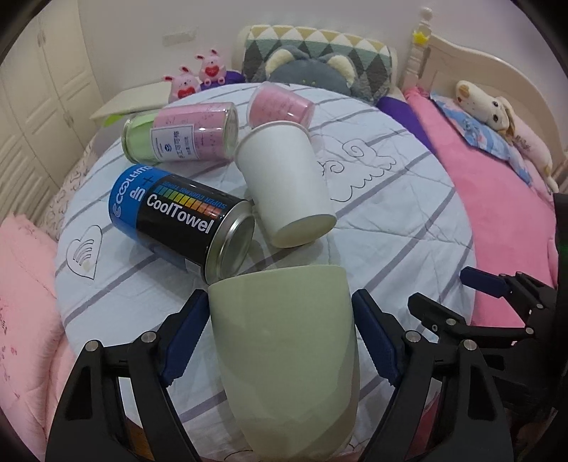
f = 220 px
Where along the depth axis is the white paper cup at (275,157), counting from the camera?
The range from the camera to the white paper cup at (275,157) is 14.9 centimeters.
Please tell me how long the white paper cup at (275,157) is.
Measured along its longest side, the white paper cup at (275,157) is about 9.9 centimeters.
